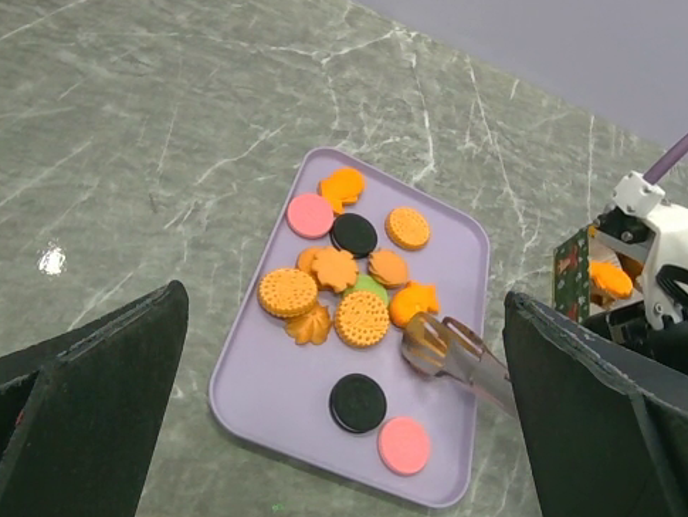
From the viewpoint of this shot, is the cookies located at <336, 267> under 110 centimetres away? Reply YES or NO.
YES
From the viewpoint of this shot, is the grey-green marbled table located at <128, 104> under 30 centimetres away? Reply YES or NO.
NO
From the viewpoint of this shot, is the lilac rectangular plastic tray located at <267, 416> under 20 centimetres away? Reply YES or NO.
NO
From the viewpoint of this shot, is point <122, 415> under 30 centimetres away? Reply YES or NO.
YES
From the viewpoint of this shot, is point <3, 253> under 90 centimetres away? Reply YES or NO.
YES
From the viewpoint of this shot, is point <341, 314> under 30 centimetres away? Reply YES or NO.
NO
